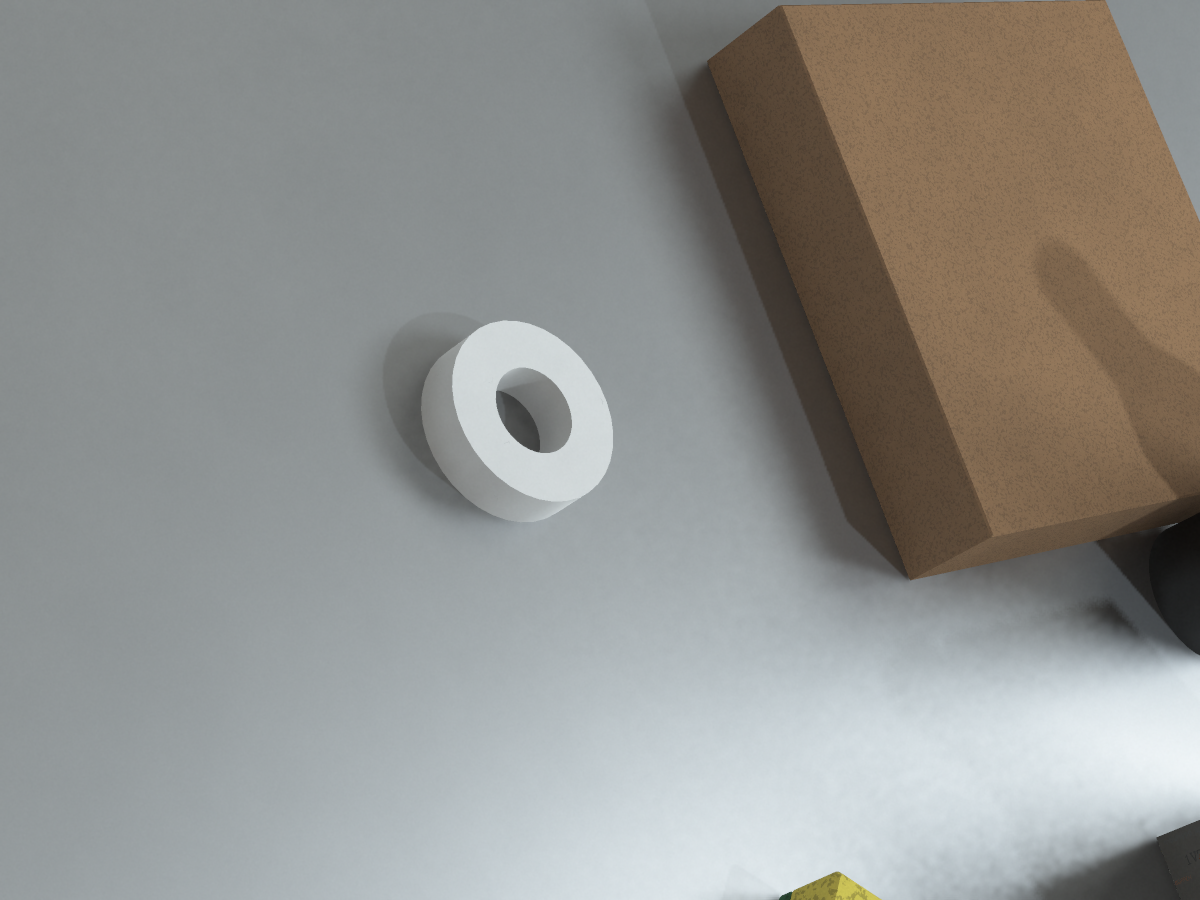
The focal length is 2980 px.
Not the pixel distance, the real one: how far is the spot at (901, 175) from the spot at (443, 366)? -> The real-world distance between the spot at (901, 175) and the spot at (443, 366) is approximately 23.0 centimeters.
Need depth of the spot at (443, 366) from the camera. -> The camera sees the spot at (443, 366) at a depth of 101.3 centimeters.
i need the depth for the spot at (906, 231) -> Measured from the camera, the spot at (906, 231) is 113.6 centimeters away.
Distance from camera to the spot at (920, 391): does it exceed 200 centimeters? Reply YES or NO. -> NO
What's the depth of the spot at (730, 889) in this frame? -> The depth of the spot at (730, 889) is 101.3 centimeters.
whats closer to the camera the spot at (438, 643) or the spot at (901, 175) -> Looking at the spot at (438, 643) and the spot at (901, 175), what sits nearer the lens is the spot at (438, 643).
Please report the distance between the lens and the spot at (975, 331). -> From the lens, the spot at (975, 331) is about 113.7 centimeters away.
